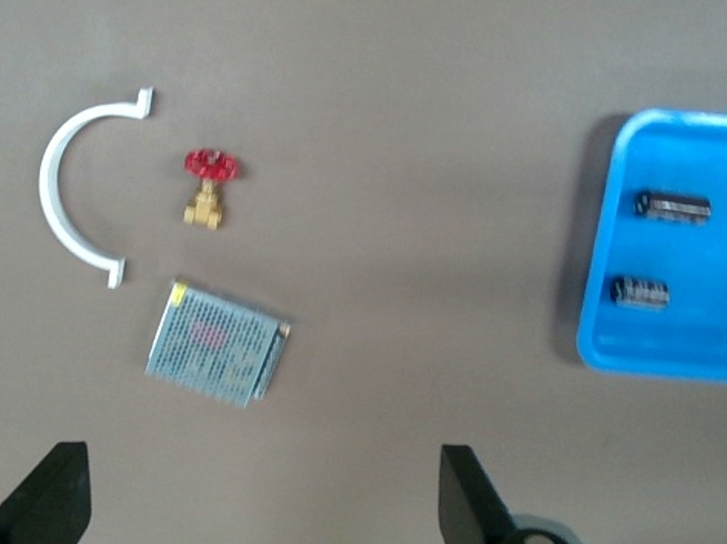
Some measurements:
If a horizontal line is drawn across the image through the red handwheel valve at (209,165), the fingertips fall below it.
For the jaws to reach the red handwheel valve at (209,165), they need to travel 0.08 metres to the left, 0.11 metres up and 0.41 metres forward.
